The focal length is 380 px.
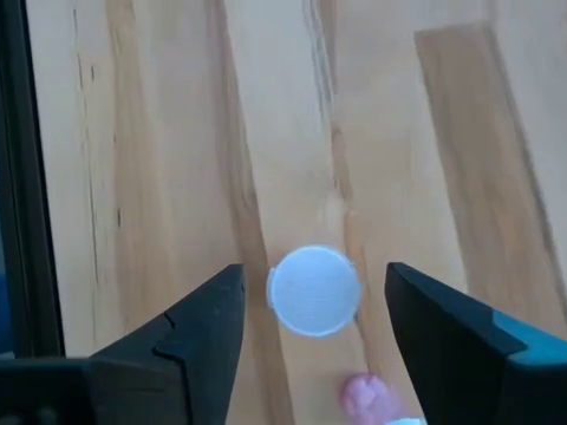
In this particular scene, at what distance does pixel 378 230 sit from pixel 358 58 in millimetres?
84

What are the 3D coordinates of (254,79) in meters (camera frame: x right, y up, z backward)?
(-0.014, 0.064, -0.184)

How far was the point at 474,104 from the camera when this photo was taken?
0.604ft

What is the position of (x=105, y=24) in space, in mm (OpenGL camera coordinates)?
(-86, 92, -185)

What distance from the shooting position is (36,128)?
0.18 m

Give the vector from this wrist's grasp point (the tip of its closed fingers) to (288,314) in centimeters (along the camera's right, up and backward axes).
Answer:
(-1.0, -1.0, 0.0)

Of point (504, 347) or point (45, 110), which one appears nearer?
point (504, 347)

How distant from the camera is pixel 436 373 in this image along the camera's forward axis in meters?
0.08

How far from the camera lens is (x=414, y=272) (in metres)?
0.10

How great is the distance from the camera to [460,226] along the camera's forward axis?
179 millimetres

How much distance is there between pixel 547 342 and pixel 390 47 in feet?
0.53

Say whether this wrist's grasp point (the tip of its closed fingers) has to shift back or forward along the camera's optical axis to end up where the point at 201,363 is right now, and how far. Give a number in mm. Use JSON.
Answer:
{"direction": "back", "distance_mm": 41}

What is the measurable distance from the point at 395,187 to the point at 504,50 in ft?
0.29

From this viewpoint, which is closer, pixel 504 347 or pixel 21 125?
pixel 504 347

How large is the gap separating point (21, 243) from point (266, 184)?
11.6cm

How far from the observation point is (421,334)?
3.29 inches

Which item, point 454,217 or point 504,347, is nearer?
point 504,347

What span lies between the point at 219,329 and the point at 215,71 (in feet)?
0.47

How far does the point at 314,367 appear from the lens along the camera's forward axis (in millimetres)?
173

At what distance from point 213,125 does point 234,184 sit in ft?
0.10

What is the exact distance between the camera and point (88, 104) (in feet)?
0.60

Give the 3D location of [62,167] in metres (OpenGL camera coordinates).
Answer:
(-0.104, 0.021, -0.179)

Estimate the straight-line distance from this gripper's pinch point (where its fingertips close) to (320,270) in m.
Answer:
0.003

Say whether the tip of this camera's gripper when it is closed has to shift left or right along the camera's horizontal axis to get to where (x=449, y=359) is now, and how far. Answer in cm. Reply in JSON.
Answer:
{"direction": "right", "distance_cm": 2.1}

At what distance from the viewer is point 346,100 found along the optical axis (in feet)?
0.60
